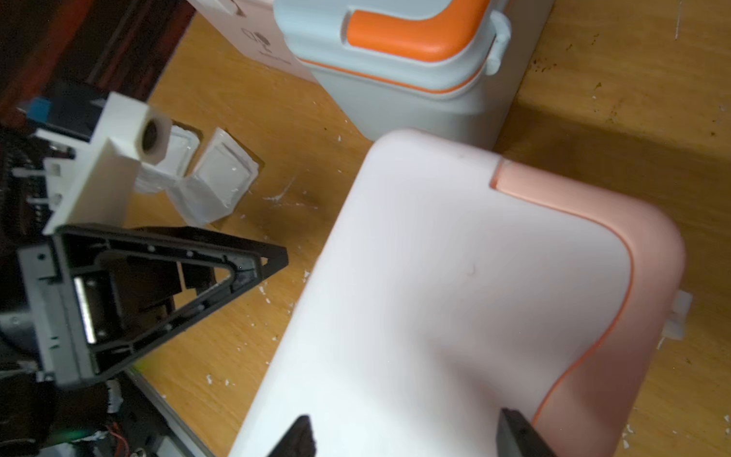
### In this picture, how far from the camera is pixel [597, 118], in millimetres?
Around 274 millimetres.

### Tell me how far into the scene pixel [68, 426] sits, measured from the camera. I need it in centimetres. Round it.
Around 38 centimetres.

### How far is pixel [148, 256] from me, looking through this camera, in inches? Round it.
Around 7 inches.

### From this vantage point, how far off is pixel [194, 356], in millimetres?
Around 401 millimetres.

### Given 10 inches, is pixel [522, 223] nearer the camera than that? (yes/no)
Yes.

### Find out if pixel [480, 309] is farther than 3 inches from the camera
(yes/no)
Yes.

